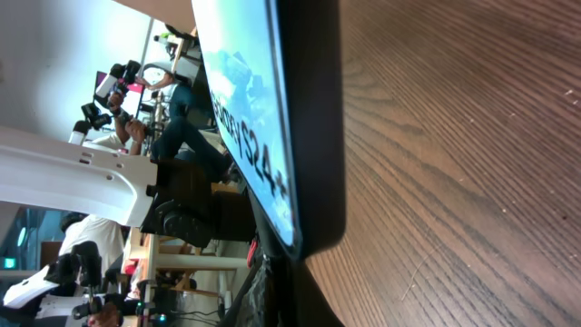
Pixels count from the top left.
Q: please estimate depth for point (531, 101)
Measure in centimetres. A rough figure will do.
A: 17 cm.
Q: Can you see whether point (418, 239) or point (119, 199) is farther from the camera?
A: Point (119, 199).
Q: What is the distance between the camera and point (422, 154) (centimetres)? A rough figure will do.
A: 23 cm.
Q: Which is closer to the camera if you compare point (160, 200) and point (379, 207)?
A: Point (379, 207).
Q: What distance is point (103, 43) from the camera at (centimetres)? A rough figure will do.
A: 332 cm.
